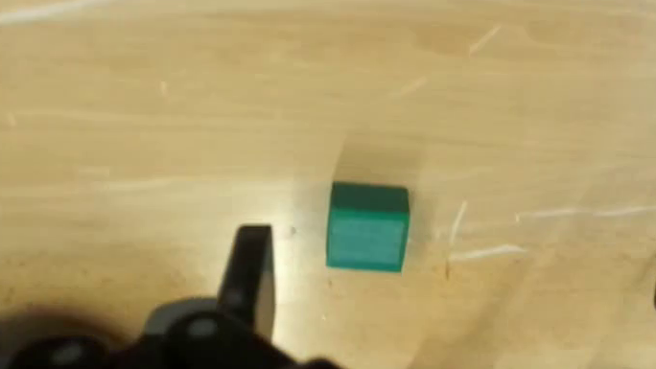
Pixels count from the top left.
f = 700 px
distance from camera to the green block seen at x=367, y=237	33.8 centimetres
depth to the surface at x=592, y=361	41.4 centimetres
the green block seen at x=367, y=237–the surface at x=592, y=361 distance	17.9 centimetres
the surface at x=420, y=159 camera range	35.4 centimetres
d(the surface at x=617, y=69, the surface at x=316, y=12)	14.3 centimetres
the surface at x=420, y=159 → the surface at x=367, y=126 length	3.2 centimetres
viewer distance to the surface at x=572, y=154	34.8 centimetres
